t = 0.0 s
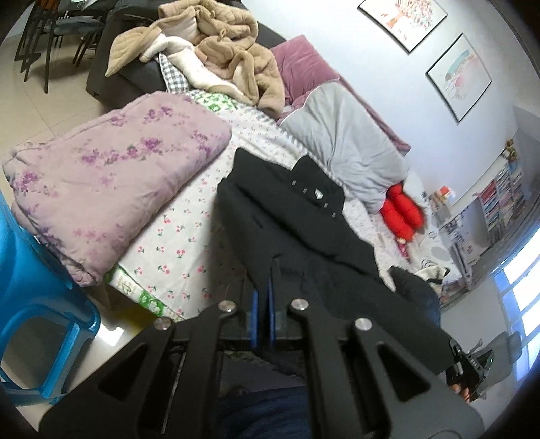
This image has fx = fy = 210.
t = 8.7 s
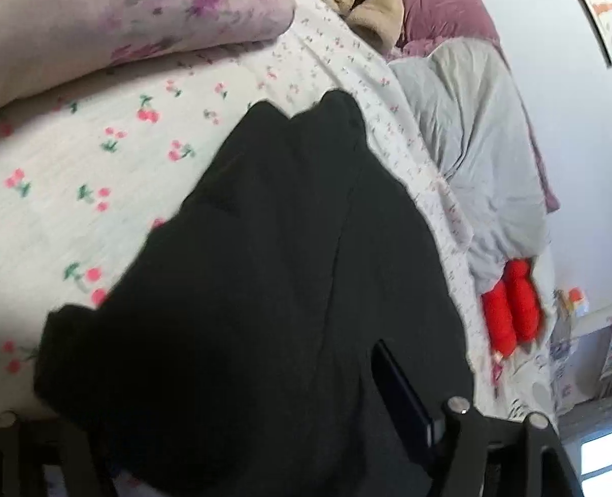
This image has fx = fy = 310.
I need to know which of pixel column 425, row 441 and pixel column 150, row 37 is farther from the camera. Pixel column 150, row 37
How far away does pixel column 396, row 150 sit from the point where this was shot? About 17.0 in
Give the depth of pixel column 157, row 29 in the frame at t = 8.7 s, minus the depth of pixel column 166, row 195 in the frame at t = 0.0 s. -9.0 in
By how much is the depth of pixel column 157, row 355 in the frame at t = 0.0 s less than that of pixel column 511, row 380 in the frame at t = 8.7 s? 37.8 in
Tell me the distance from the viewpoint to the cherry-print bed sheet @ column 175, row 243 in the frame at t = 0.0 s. About 13.4 in
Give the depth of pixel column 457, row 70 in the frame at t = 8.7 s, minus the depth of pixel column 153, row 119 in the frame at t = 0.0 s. 10.7 in
